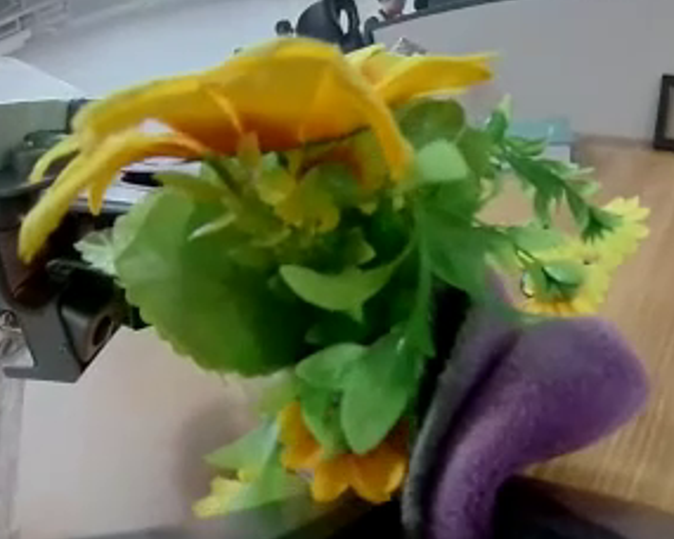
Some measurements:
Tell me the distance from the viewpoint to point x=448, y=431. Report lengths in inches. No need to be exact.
Approx. 3 in

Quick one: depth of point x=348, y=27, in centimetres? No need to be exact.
Approx. 86 cm

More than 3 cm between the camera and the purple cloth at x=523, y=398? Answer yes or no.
Yes

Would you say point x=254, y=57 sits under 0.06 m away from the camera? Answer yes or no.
No

